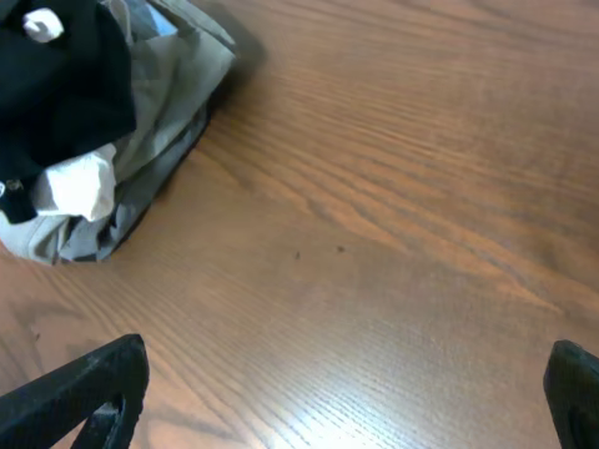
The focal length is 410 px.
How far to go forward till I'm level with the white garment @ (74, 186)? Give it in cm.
25.3 cm
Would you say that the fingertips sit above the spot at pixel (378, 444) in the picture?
Yes
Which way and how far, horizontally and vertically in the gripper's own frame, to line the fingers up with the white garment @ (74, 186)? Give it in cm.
Left: 23.6 cm and down: 4.3 cm
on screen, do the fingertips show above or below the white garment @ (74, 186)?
Below
